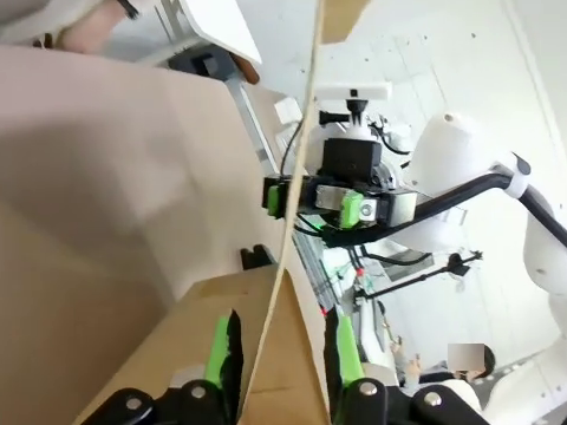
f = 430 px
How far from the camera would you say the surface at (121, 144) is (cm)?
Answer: 37.8 centimetres
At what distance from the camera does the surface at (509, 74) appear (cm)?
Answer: 282.1 centimetres
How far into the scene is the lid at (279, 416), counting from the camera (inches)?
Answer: 15.2 inches
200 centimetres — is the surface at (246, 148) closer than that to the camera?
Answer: yes
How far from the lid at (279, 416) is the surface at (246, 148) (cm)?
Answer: 49.7 centimetres
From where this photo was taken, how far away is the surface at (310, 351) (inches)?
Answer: 14.4 inches
